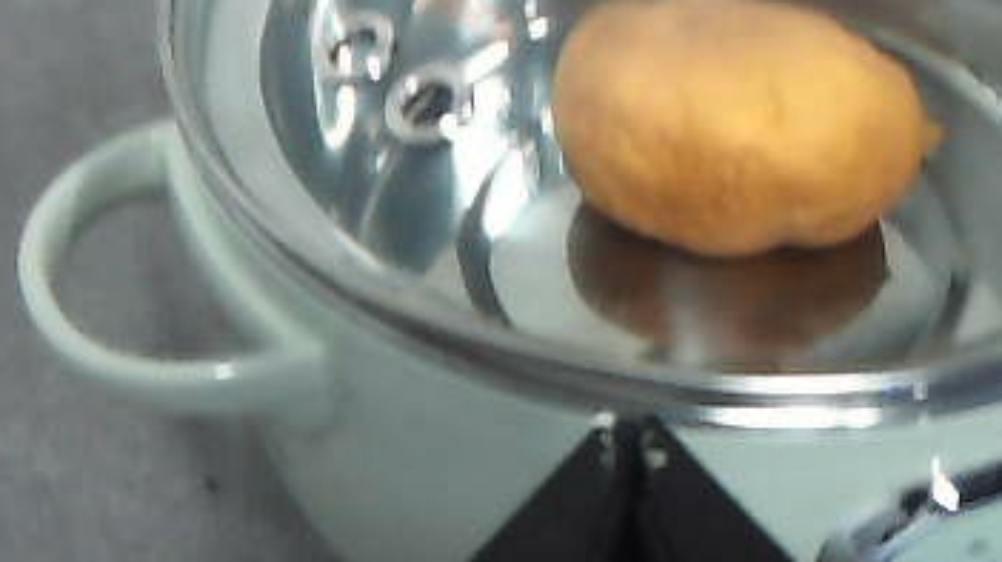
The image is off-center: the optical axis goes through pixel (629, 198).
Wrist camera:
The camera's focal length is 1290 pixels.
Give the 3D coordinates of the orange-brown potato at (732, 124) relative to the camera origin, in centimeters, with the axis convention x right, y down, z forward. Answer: (2.3, -1.7, 29.2)
